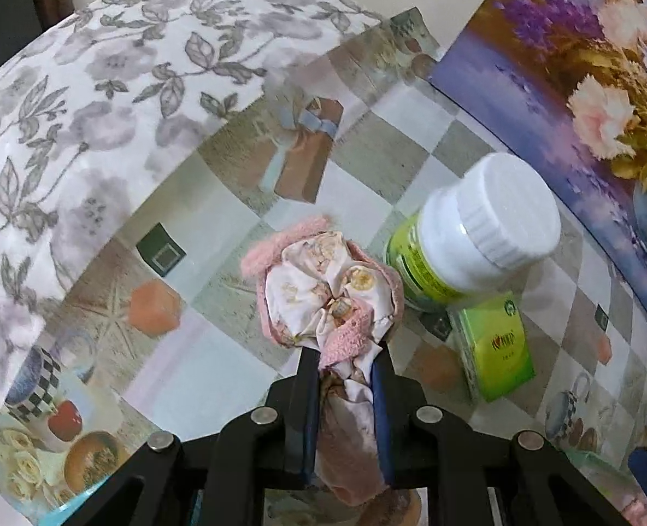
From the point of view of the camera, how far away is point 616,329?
24.8 centimetres

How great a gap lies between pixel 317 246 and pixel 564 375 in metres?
0.247

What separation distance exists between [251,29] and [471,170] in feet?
0.863

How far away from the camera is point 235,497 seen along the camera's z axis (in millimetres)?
51

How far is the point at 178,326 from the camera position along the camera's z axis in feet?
0.556

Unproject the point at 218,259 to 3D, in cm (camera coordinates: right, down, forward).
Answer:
(-6.0, -0.2, 18.6)

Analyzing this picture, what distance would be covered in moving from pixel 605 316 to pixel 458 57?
11.60 inches

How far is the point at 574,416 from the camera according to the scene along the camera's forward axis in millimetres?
207

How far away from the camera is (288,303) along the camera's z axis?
113 mm

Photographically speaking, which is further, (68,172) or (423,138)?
(423,138)

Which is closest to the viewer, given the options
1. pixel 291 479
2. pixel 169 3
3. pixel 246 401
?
pixel 291 479

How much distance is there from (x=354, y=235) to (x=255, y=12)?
0.264 meters

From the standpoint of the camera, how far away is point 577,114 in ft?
0.716

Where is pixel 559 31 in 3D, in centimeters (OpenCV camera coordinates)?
(19.6, -19.8, 17.9)

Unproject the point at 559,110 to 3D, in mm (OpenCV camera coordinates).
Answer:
(214, -141, 228)

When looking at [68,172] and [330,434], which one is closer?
[330,434]

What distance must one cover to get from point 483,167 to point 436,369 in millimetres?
131

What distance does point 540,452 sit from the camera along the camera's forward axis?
5.6cm

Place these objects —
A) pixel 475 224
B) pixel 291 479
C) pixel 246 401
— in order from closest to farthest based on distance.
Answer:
pixel 291 479
pixel 475 224
pixel 246 401

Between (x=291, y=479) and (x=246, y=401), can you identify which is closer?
(x=291, y=479)

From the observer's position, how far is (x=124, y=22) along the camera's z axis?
23.5cm

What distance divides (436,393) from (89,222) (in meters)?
0.246

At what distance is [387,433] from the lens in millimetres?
74
